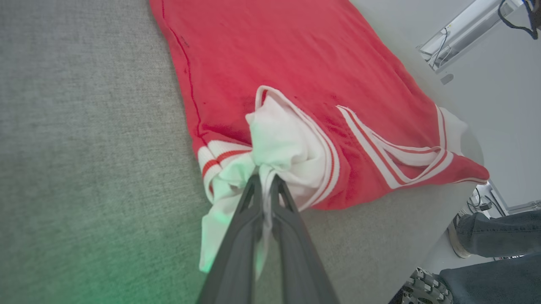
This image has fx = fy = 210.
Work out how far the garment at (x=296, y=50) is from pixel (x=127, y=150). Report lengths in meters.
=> The distance from the garment at (x=296, y=50) to pixel (x=127, y=150) is 0.17m.
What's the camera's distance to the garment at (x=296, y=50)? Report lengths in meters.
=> The scene depth at the garment at (x=296, y=50) is 0.20m.
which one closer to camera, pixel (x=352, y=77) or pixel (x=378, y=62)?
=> Between pixel (x=352, y=77) and pixel (x=378, y=62), the lens is nearest to pixel (x=352, y=77).
